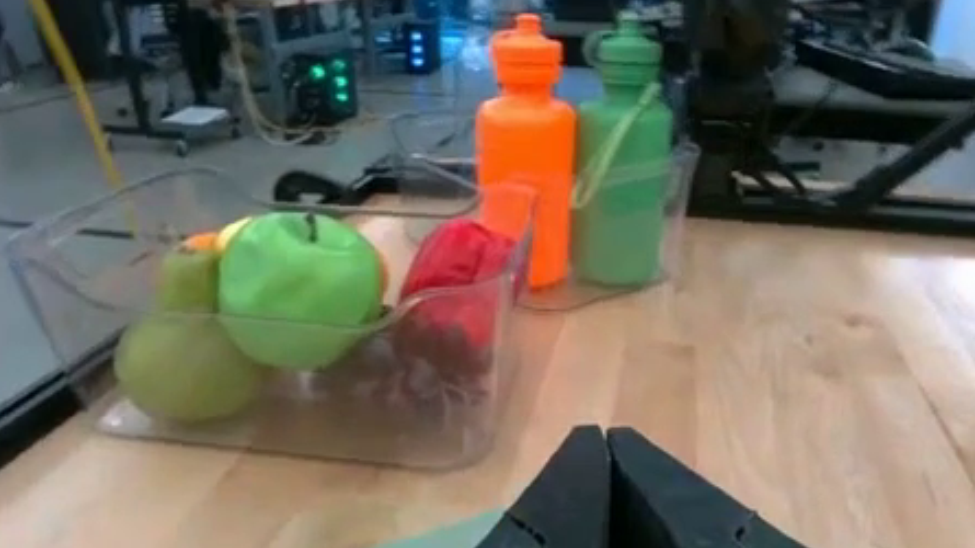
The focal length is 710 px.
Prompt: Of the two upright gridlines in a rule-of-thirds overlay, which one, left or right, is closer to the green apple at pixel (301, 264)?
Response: left

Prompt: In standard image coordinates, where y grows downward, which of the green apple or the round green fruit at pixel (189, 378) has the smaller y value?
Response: the green apple

